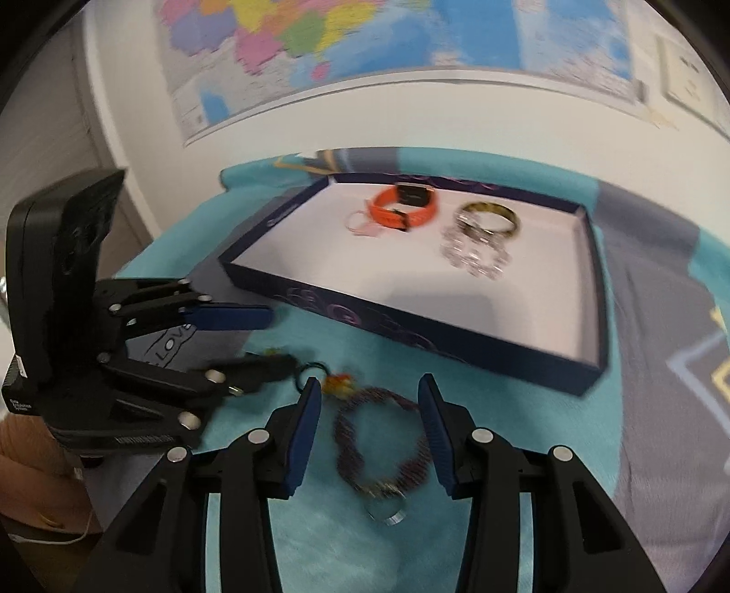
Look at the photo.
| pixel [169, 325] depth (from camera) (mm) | 150 |
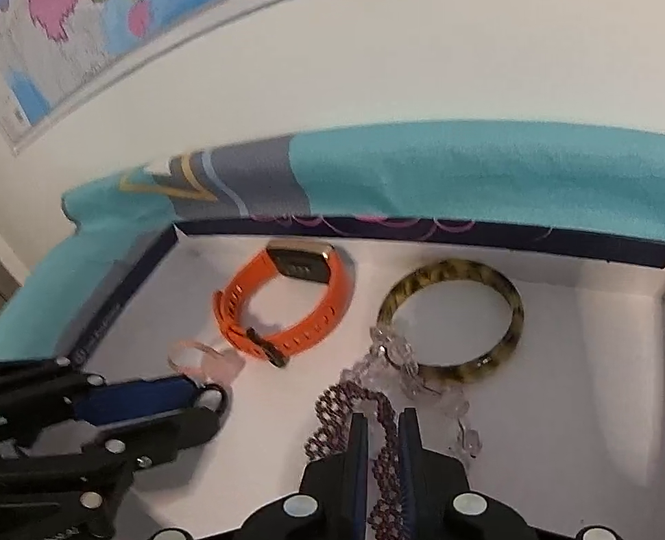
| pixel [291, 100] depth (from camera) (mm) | 270 |
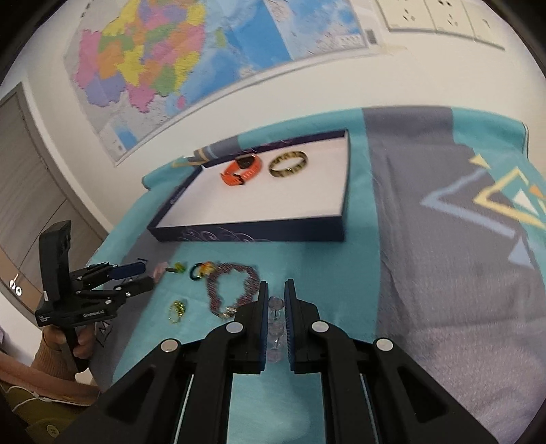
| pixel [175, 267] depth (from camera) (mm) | 230 |
